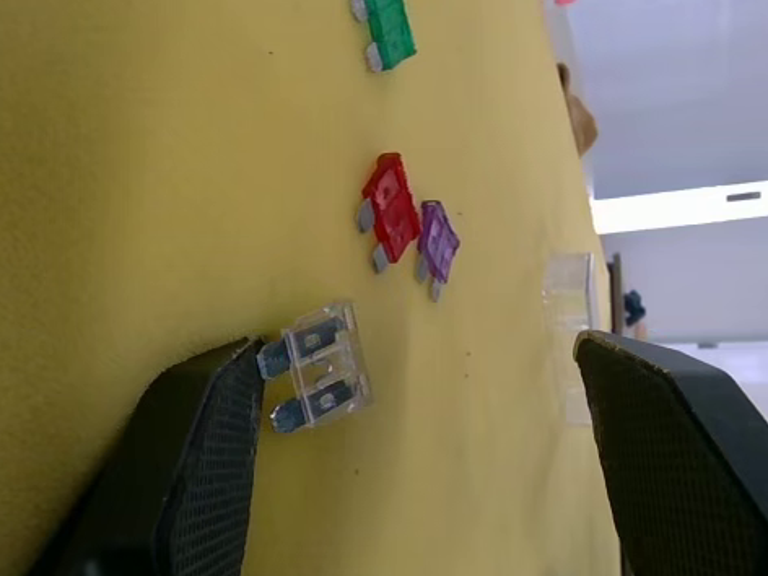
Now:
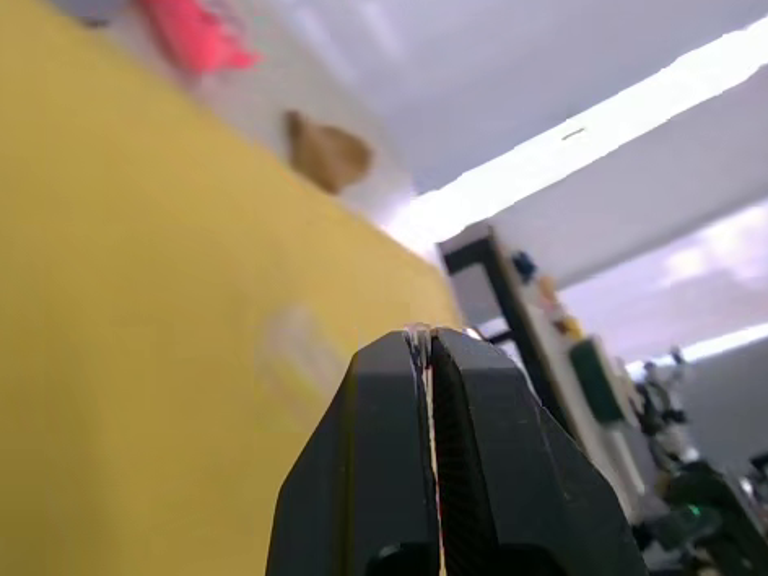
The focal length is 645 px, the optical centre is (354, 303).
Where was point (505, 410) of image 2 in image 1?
on the gripper
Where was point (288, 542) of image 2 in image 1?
on the gripper
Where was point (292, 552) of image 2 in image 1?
on the gripper
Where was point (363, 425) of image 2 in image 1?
on the gripper
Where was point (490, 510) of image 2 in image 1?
on the gripper
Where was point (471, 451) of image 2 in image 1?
on the gripper
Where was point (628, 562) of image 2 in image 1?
on the gripper
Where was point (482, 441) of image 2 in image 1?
on the gripper
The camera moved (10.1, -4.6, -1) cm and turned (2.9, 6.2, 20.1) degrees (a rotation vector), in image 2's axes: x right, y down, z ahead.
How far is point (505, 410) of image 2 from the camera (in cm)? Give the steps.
Same point in image 1: it moves with the camera, so can't triangulate
Depth ≈ 7.0 cm
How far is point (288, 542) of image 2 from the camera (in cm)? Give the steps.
Same point in image 1: it moves with the camera, so can't triangulate
Depth ≈ 6.2 cm
